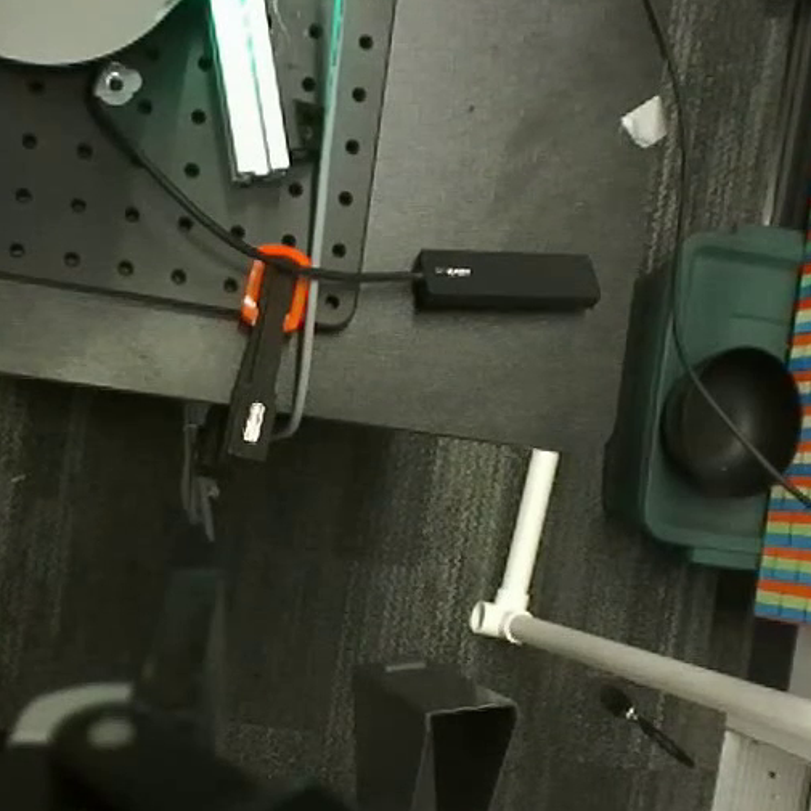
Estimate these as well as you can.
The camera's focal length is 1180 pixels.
object width the black bowl located at 749,381:
0.6 feet
